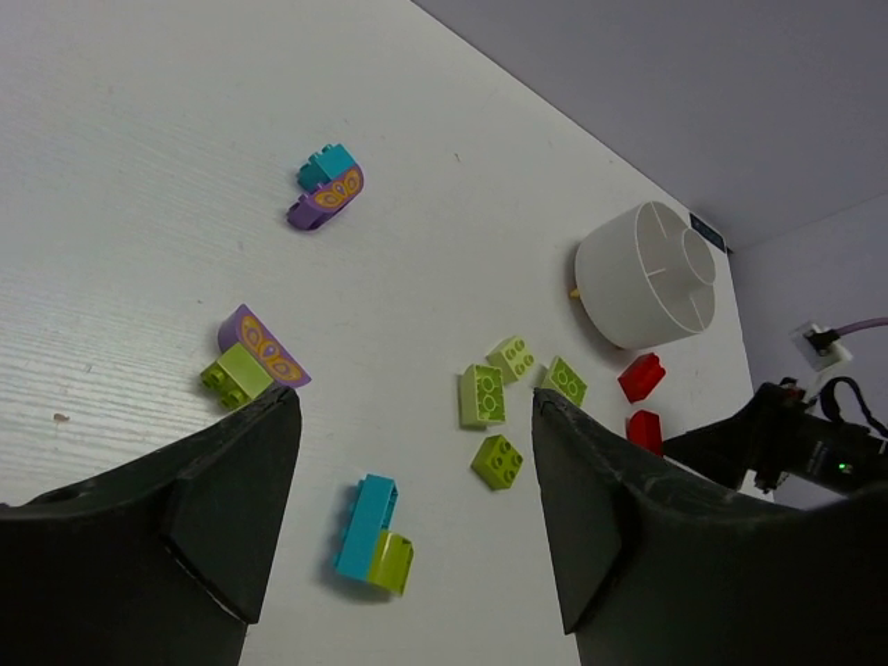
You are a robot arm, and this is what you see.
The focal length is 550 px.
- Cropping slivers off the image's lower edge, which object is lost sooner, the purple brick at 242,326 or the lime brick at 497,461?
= the lime brick
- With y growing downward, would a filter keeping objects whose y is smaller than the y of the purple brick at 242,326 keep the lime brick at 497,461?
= no
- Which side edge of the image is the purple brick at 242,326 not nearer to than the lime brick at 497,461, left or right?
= right
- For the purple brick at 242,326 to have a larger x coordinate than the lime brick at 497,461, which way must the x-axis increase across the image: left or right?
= left
